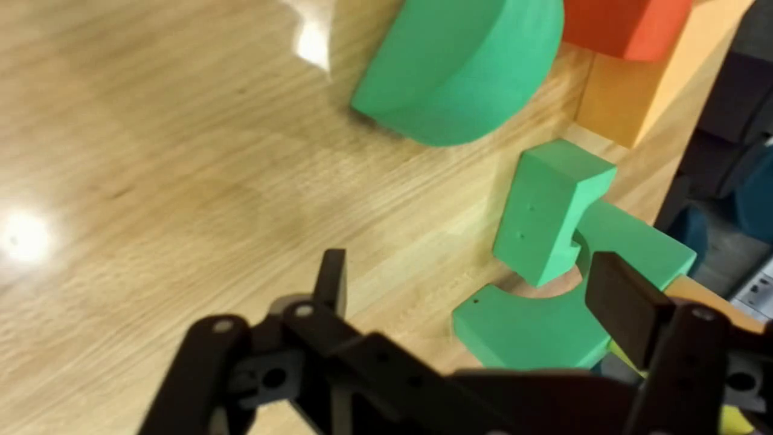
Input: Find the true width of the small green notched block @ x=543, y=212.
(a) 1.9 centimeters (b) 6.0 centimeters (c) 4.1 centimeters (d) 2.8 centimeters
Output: c
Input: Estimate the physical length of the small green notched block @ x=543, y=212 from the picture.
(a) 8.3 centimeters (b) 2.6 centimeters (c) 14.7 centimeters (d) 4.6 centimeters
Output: a
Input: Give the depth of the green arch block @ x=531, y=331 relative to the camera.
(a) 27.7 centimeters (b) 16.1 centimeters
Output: a
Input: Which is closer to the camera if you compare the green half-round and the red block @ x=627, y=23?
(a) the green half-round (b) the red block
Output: a
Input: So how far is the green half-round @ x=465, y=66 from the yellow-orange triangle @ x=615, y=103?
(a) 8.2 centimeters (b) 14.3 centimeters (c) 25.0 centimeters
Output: b
